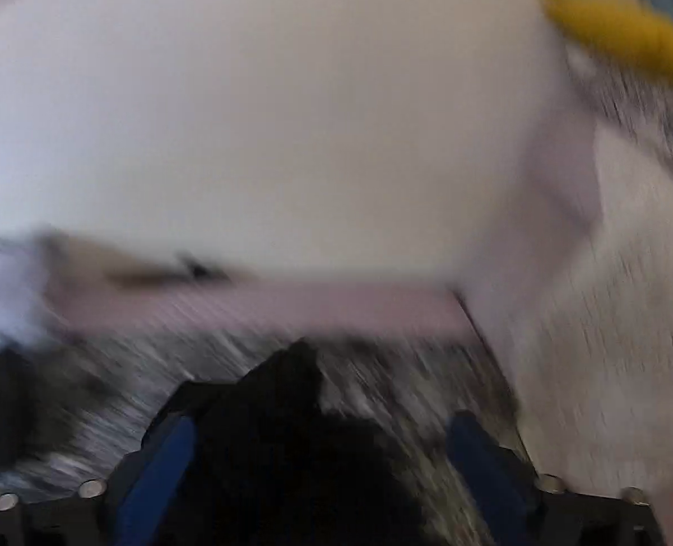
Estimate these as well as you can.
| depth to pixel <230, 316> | 70.6 centimetres |
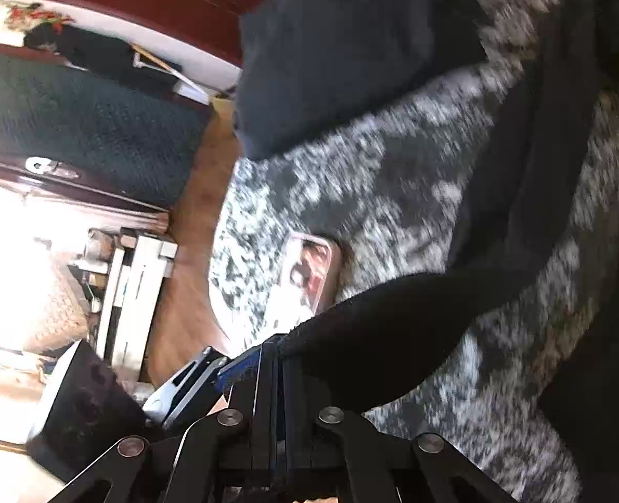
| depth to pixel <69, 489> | 4.0 centimetres |
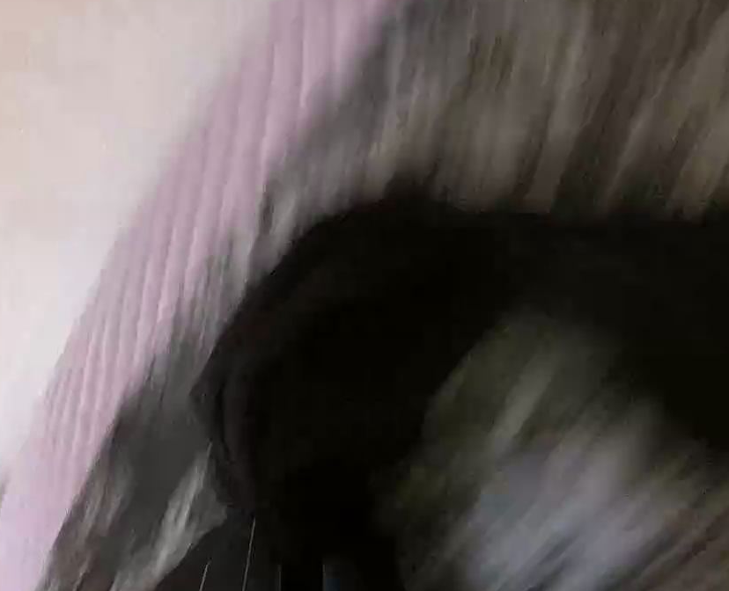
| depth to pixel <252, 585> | 8.0 centimetres |
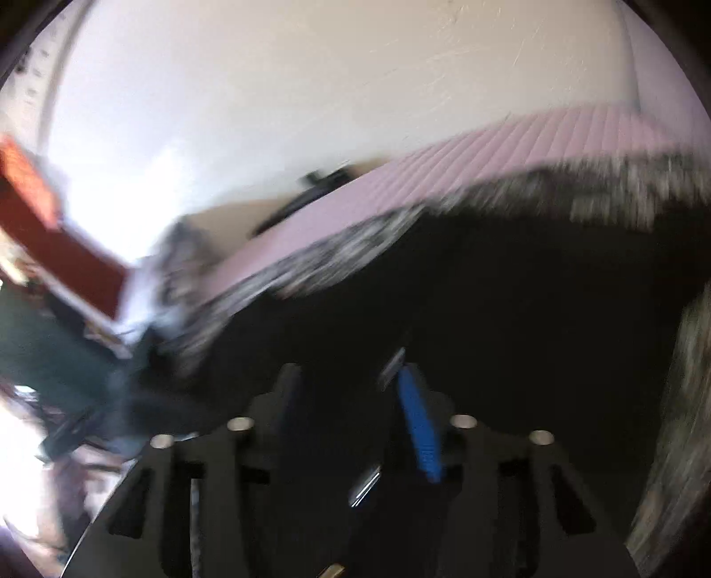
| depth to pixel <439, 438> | 6.4 centimetres |
